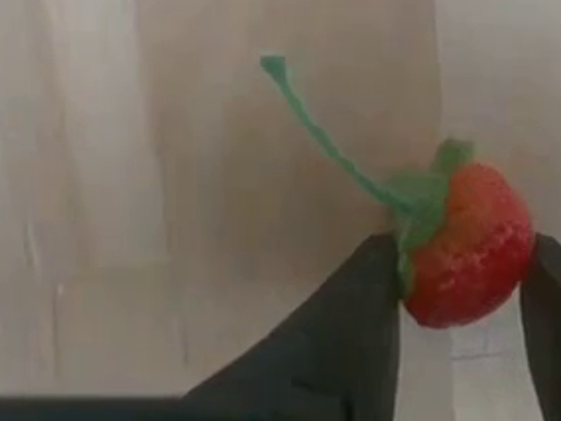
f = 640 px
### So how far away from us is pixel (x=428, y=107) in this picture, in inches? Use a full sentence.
The depth of pixel (x=428, y=107) is 4.1in.

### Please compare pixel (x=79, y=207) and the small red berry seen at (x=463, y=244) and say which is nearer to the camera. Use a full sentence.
Of pixel (x=79, y=207) and the small red berry seen at (x=463, y=244), nearest the camera position is the small red berry seen at (x=463, y=244).

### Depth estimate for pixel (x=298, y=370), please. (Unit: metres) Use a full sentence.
From the lens, pixel (x=298, y=370) is about 0.065m away.

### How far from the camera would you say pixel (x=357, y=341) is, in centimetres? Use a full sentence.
Looking through the camera, pixel (x=357, y=341) is about 7.7cm away.

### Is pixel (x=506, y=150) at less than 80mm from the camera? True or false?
False

